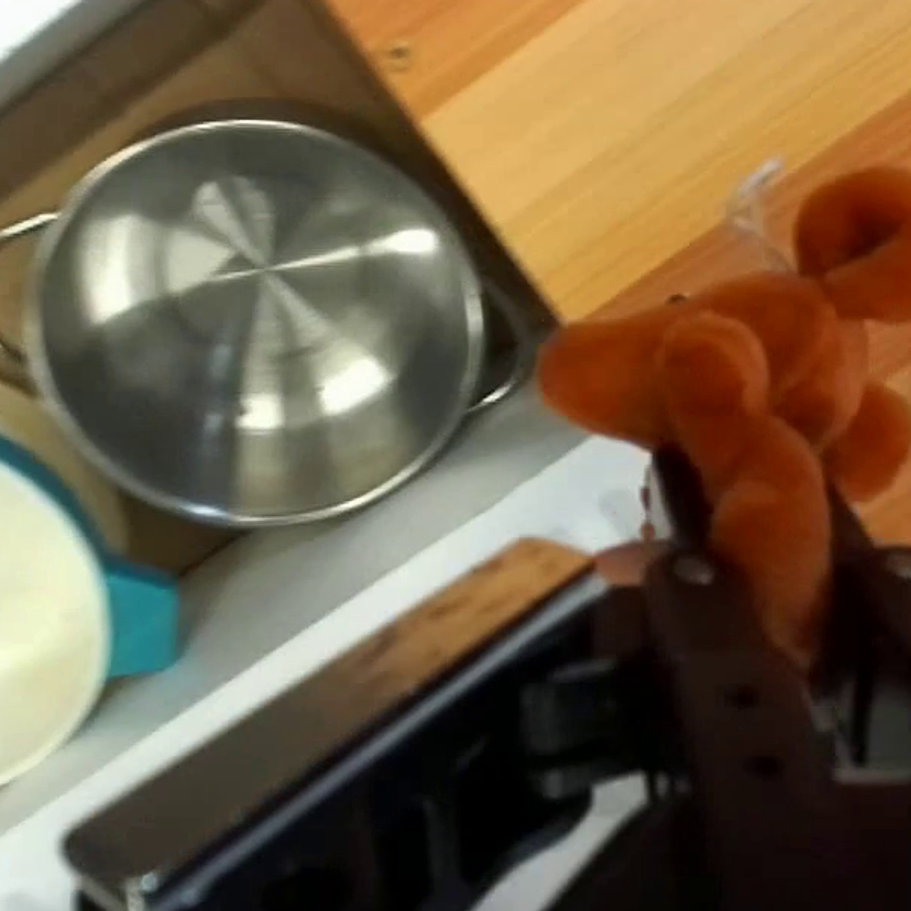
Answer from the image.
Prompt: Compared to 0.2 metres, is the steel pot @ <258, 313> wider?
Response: No

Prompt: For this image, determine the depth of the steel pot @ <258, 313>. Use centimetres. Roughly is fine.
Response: 33 centimetres

